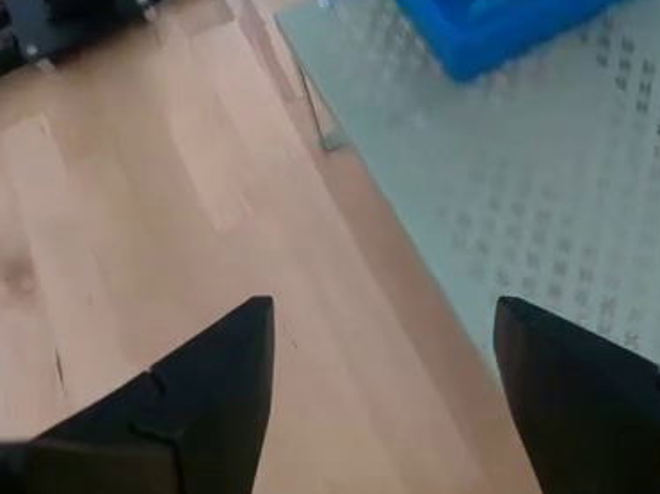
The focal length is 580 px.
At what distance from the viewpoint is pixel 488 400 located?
0.382m

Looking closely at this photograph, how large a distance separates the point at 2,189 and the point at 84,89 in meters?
0.111

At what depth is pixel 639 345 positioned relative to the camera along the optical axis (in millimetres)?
239

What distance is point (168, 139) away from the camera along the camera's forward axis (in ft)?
1.583

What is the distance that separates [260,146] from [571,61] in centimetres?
25.5

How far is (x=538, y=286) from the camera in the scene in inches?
9.92

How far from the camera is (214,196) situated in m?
0.459

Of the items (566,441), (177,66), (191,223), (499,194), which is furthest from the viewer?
(177,66)

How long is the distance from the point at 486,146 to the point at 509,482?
21.8 cm

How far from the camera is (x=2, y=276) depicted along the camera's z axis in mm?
462

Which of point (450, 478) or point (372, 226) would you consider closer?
point (450, 478)

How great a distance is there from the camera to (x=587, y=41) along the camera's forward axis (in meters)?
0.289

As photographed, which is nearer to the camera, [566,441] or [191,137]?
[566,441]

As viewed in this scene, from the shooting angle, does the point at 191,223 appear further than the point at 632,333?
Yes

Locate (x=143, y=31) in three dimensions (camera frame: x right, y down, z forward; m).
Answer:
(-0.172, -0.199, 0.525)

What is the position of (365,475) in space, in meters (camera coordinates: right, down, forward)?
(0.023, 0.147, 0.378)

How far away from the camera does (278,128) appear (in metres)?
0.471

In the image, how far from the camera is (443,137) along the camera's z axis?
0.283 metres

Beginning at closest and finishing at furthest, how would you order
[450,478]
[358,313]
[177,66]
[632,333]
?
[632,333]
[450,478]
[358,313]
[177,66]

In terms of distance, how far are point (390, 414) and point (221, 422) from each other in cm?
33.2

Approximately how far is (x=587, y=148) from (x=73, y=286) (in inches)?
14.79

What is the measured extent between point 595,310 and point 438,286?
0.067 meters

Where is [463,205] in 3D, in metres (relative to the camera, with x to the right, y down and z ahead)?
(0.062, -0.020, 0.269)
